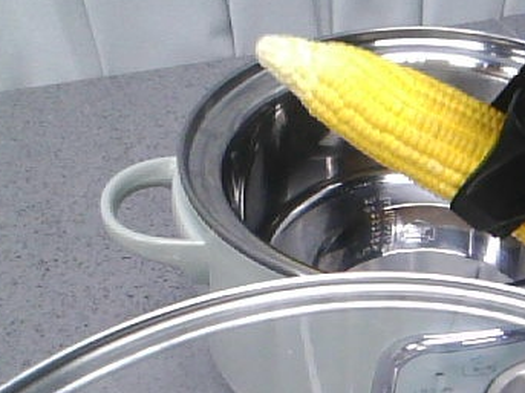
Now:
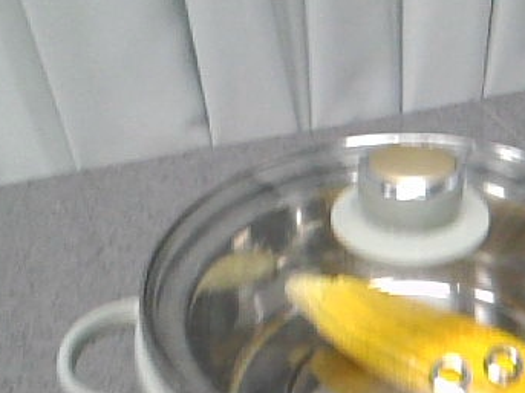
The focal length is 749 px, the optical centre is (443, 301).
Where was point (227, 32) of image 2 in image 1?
out of view
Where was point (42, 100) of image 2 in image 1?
[71, 1]
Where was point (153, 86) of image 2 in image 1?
out of view
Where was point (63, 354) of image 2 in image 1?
[105, 199]
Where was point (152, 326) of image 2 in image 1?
[189, 175]
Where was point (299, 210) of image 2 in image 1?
hidden
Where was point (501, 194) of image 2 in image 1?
hidden
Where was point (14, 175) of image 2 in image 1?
[44, 78]
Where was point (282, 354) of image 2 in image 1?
[308, 232]
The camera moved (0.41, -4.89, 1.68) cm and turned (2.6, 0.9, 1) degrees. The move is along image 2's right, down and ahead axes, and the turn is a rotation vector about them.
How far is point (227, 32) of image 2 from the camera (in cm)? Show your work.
Same point in image 1: out of view, so can't triangulate
Depth ≈ 63.1 cm
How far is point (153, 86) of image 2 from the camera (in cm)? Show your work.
Same point in image 1: out of view, so can't triangulate
Depth ≈ 63.6 cm
